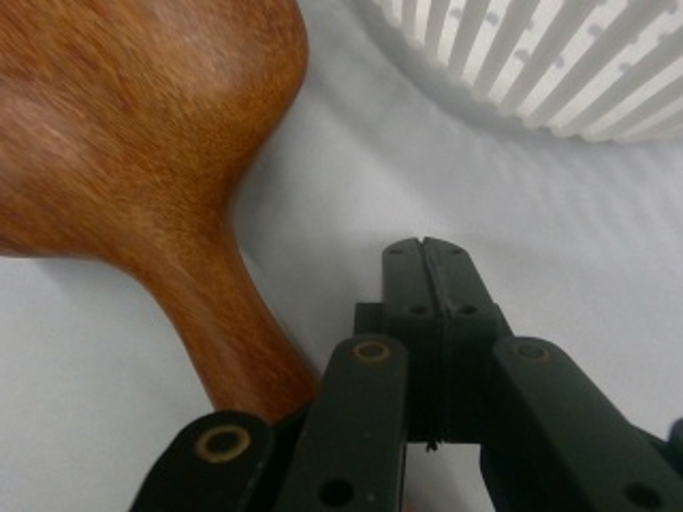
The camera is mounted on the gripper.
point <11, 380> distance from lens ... 125 millimetres.
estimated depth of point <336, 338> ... 113 millimetres.
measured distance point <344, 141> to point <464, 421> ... 71 millimetres.
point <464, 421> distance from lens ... 72 millimetres.
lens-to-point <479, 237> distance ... 110 millimetres.
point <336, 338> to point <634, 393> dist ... 72 millimetres.
